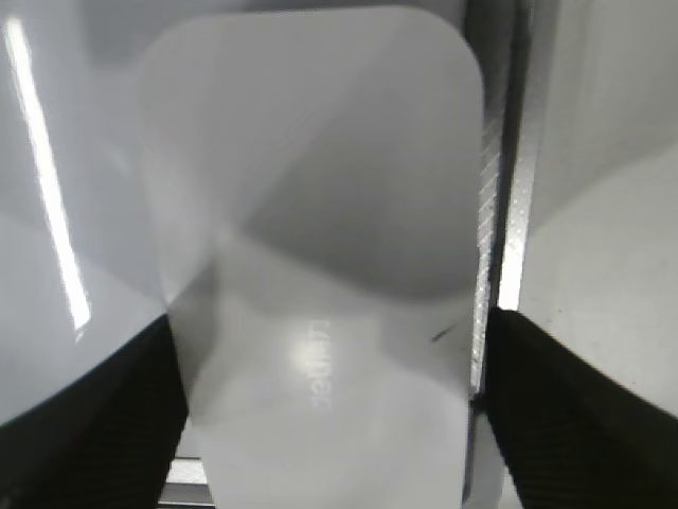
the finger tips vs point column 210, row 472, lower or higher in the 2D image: Higher.
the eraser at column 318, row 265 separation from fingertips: 3 centimeters.
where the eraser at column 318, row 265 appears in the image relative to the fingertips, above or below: Above.
